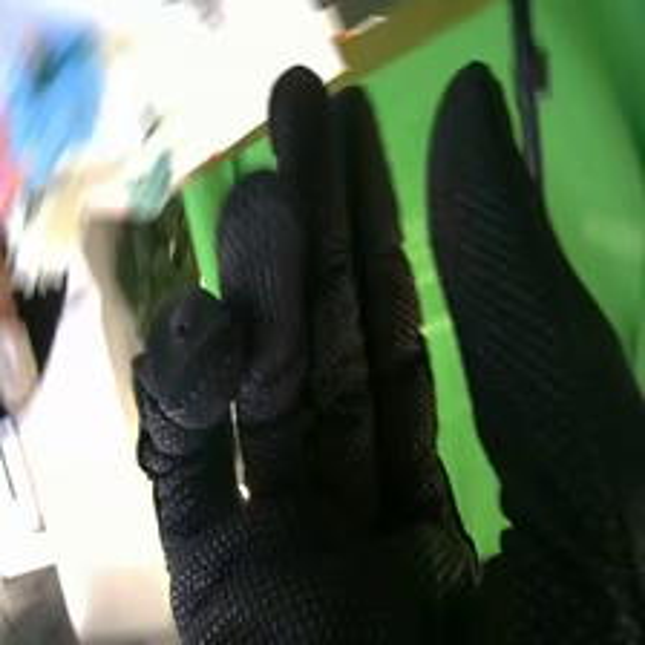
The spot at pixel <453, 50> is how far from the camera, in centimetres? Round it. 112 centimetres, roughly.
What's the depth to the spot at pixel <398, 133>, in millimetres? About 1234 millimetres.
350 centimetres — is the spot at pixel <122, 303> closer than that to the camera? yes
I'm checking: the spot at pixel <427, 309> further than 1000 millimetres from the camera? yes
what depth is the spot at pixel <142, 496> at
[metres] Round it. Looks like 2.69 metres.
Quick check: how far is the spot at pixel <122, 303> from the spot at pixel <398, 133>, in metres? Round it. Roughly 2.49 metres.
